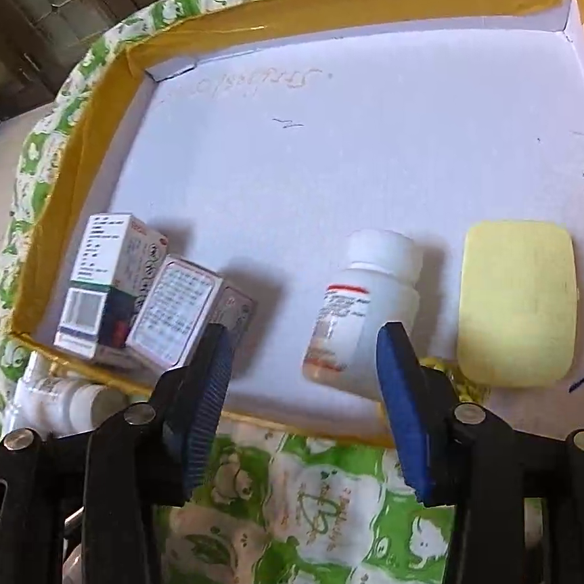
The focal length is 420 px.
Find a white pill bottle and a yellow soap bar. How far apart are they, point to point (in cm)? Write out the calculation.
White pill bottle: pixel (372, 294), depth: about 14.2 cm
Yellow soap bar: pixel (519, 281), depth: about 13.6 cm
Difference in the image plane: about 5.5 cm
Depth difference = 14.2 - 13.6 = 0.6 cm
Total distance = sqrt(difference in the image plane^2 + depth difference^2) = sqrt(5.5^2 + 0.6^2) = 5.5 cm
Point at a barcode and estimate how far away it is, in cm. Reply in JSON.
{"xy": [83, 303], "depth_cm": 18.6}
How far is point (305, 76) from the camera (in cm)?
24.4
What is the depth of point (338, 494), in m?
0.141
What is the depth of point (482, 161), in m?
0.181
